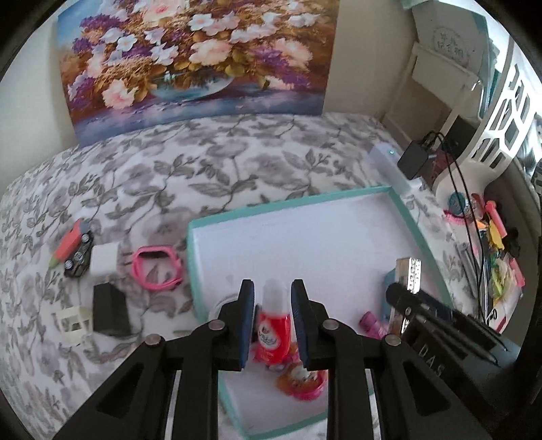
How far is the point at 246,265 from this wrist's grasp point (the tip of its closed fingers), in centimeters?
9.3

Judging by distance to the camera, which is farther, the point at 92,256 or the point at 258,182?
the point at 258,182

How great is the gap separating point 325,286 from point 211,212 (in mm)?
161

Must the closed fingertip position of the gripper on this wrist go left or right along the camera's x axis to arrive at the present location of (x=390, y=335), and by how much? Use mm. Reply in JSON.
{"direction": "right", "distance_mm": 49}

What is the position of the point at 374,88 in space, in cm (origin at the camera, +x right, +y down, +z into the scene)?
(28.3, -39.3, 41.1)

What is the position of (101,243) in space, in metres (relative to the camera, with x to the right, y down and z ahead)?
(-0.226, 0.015, 0.212)

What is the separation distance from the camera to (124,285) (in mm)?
192

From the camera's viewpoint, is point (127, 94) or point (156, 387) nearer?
point (156, 387)

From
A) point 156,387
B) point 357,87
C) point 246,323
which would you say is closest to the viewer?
point 156,387

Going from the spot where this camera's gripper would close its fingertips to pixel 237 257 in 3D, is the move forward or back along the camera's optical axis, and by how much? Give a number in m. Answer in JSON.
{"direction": "forward", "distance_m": 0.093}

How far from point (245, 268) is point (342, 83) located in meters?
0.499

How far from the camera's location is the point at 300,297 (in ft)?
0.325

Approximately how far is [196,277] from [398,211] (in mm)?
285

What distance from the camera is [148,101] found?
11.84 inches

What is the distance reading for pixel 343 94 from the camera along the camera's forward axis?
42.8 cm

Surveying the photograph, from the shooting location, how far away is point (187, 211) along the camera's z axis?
249 mm

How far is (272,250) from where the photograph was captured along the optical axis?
0.758ft

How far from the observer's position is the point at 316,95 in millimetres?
364

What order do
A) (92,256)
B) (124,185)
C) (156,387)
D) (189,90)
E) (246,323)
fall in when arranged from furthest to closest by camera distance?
(189,90) > (124,185) > (92,256) > (246,323) > (156,387)

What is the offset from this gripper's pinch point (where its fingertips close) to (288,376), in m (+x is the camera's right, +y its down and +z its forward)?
(0.016, 0.088, 0.016)

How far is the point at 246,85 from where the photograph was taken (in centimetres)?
33.0

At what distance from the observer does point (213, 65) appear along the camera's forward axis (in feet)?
0.926

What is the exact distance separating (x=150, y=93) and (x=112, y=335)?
0.413 meters

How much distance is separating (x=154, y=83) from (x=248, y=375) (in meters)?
0.481

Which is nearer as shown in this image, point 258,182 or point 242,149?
point 258,182

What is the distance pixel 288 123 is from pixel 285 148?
0.288 ft

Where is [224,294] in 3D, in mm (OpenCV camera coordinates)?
(-46, 64, 202)
